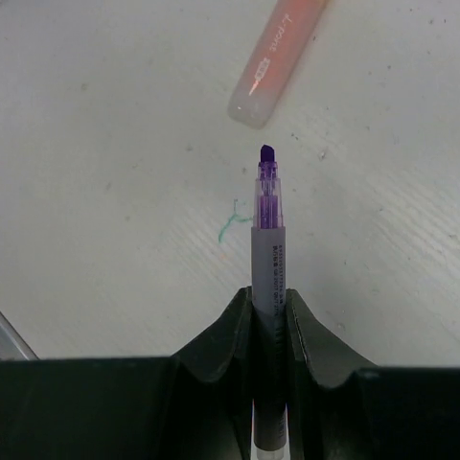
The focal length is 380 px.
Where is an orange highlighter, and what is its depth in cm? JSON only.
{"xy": [293, 21], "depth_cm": 19.7}
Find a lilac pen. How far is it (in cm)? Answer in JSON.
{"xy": [267, 230], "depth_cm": 11.7}
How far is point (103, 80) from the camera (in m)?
0.236
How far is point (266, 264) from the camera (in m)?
0.118
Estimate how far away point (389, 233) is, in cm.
19.4
